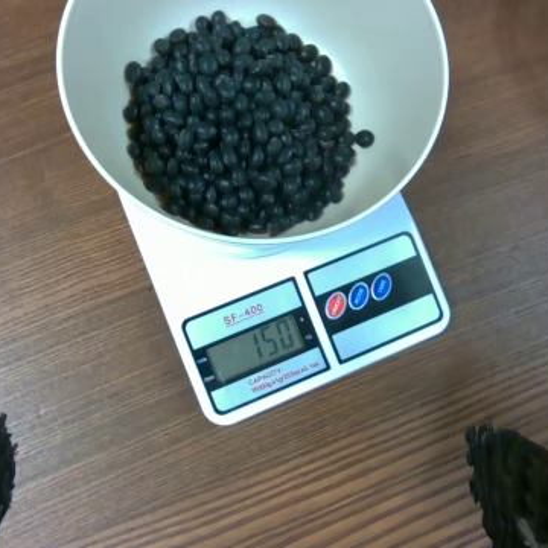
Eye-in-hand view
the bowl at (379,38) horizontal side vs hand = Right
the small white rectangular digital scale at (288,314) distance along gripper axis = 7 in
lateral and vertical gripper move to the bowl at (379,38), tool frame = Right: 3 in, up: 3 in
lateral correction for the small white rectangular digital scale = Right
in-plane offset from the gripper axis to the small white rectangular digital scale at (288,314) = Right: 1 in, down: 3 in
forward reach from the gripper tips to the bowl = 8 in
